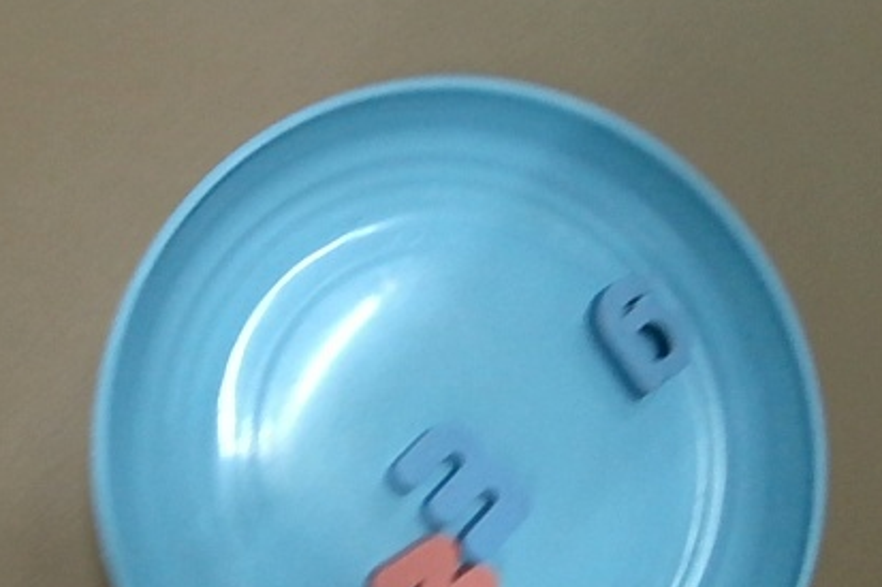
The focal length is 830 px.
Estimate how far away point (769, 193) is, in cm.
26.7
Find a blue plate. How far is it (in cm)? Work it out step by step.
Location: (389, 274)
Opposite edges: (114, 583), (798, 328)
Size in the image = √((798 - 114)² + (583 - 328)²) = 730 px
Physical size ≈ 19.8 cm
Distance from the camera = focal length · physical size / size in the image = 830 · 19.8 / 730 = 22.5 cm
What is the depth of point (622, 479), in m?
0.24
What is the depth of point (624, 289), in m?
0.24
